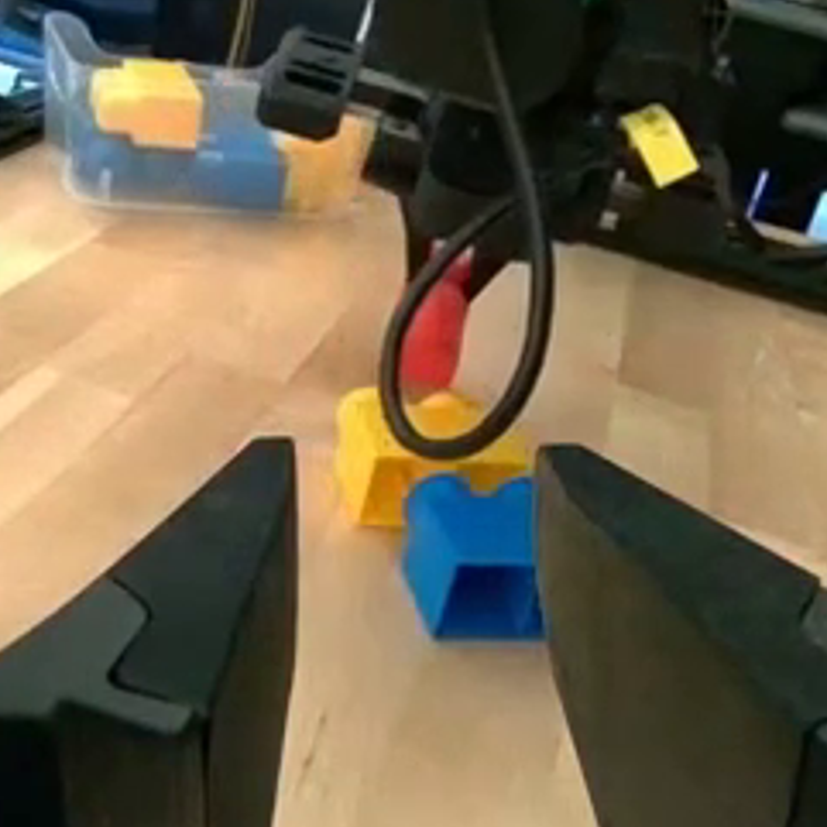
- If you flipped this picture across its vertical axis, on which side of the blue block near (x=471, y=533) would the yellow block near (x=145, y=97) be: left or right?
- Right.
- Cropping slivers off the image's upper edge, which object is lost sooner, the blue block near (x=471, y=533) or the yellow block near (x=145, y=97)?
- The yellow block.
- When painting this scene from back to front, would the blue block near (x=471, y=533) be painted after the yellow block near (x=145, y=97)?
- Yes.
